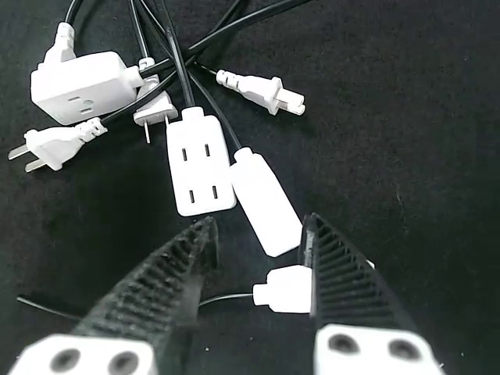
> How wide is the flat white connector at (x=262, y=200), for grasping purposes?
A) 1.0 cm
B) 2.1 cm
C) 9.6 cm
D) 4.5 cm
B) 2.1 cm
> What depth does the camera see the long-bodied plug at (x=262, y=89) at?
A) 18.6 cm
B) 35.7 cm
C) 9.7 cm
A) 18.6 cm
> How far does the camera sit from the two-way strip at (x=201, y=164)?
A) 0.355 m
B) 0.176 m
B) 0.176 m
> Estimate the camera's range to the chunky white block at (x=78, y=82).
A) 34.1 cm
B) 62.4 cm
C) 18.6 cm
C) 18.6 cm
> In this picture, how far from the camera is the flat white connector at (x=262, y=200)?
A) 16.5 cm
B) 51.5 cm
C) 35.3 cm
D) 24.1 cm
A) 16.5 cm
